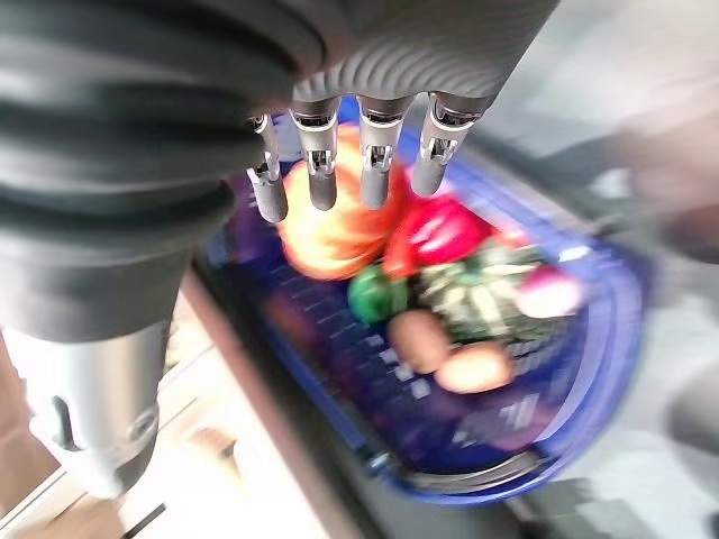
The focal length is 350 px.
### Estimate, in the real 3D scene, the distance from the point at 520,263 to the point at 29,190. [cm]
about 49.8 cm

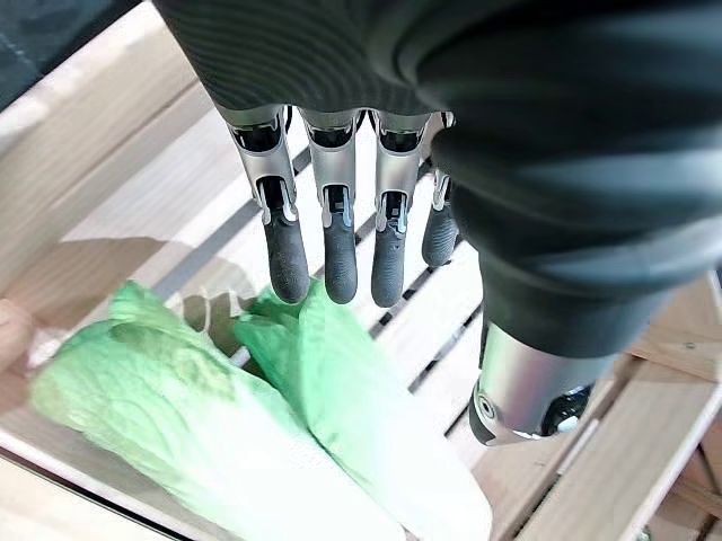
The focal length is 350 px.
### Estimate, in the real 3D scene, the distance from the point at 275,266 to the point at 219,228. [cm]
about 18.4 cm

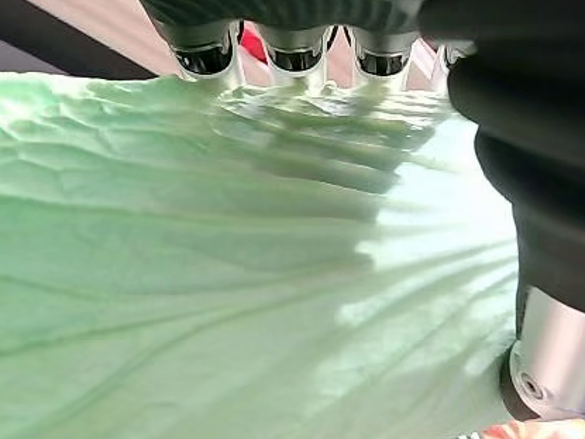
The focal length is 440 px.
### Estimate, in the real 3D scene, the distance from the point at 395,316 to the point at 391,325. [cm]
about 0.2 cm

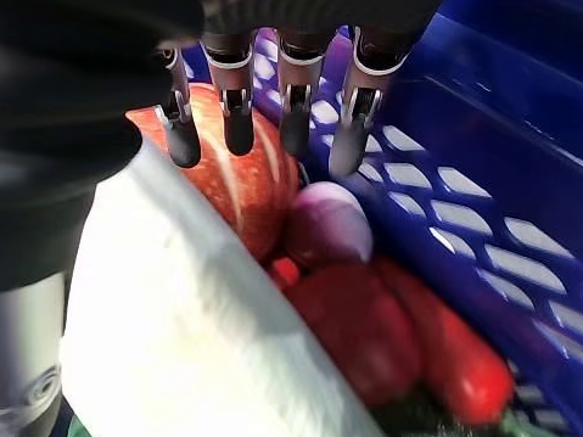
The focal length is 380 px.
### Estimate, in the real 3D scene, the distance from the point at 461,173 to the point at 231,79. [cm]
about 9.9 cm

